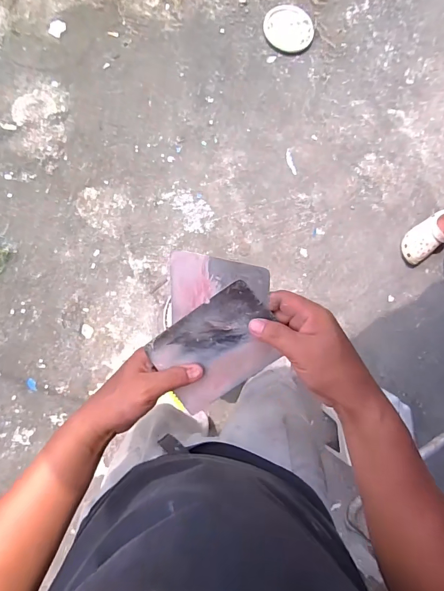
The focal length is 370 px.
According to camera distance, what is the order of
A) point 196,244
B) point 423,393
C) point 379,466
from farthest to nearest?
point 423,393
point 196,244
point 379,466

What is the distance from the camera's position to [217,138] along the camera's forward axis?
1457 mm

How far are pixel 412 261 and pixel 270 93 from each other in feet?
2.935

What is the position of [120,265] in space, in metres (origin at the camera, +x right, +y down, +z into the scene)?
(-0.369, -0.108, 1.355)

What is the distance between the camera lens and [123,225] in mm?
1379

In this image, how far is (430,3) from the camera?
1.628 metres

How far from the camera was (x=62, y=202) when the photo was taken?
1.355 metres

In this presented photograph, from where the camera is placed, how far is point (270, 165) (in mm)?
1469

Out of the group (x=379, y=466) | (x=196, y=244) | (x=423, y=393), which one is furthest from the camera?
(x=423, y=393)

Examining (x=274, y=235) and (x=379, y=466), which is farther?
(x=274, y=235)

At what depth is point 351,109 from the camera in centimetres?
152.9

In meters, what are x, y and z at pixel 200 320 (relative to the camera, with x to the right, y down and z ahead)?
(-0.022, 0.026, 0.384)

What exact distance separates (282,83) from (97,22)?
30.43 inches

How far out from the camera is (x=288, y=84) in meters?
1.534

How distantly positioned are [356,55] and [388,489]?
1.760 m

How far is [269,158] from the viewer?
1.473 meters

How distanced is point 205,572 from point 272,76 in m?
1.691

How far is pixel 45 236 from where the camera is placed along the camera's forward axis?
1330mm

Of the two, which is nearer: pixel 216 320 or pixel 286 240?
pixel 216 320

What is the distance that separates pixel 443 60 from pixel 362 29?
1.239 feet

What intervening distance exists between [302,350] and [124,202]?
47.09 inches

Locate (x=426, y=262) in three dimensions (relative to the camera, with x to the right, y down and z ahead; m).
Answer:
(0.843, -0.138, 1.539)
